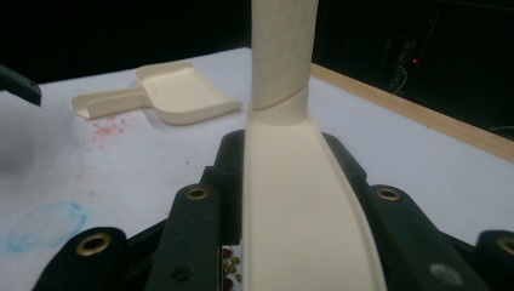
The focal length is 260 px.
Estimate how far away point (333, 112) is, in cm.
35.1
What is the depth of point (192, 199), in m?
0.070
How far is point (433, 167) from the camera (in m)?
0.263
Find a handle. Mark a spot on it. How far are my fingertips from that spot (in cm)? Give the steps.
Where the fingertips would meet: pixel (277, 160), depth ≈ 11.2 cm
Handle: pixel (95, 106), depth ≈ 31.0 cm
Forward = object depth − fingertip depth = 31.0 − 11.2 = 19.8 cm
Right of the fingertips ≈ -20.0 cm
Down from the fingertips ≈ -5.3 cm
Total distance = √(forward² + right² + down²) = √(19.8² + (-20.0)² + (-5.3)²) = 28.6 cm
